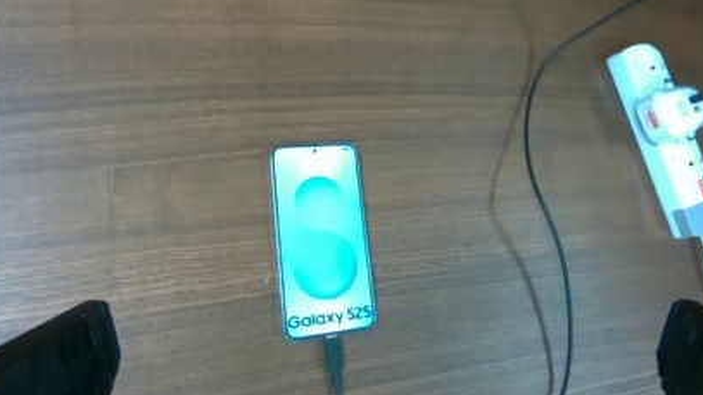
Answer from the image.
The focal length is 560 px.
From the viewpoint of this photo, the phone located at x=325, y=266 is 43.2cm away.
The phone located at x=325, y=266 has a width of 6.9cm.
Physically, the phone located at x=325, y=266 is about 14.5cm in length.
